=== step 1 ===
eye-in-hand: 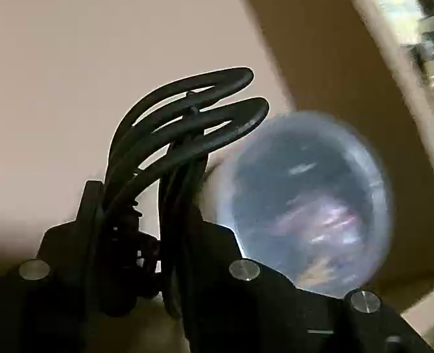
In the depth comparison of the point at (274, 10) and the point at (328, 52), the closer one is the point at (328, 52).
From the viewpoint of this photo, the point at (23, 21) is 0.22 m away.
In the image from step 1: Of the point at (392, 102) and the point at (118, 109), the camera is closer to the point at (392, 102).
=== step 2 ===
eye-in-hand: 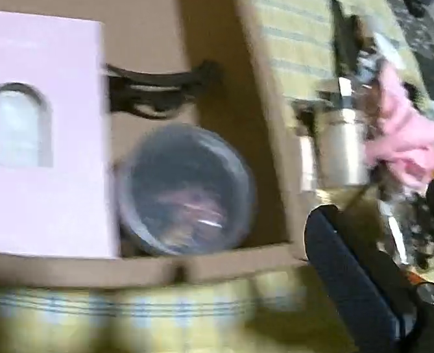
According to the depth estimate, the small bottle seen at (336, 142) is 0.35 m from the camera.
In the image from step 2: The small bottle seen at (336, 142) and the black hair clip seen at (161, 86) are 0.16 m apart.
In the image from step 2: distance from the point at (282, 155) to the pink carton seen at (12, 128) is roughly 0.16 m
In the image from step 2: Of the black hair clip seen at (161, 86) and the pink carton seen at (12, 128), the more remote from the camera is the black hair clip.
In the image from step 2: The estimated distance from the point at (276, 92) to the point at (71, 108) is 0.13 m.
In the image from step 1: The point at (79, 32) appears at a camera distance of 0.22 m.
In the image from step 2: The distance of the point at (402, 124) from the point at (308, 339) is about 0.20 m.
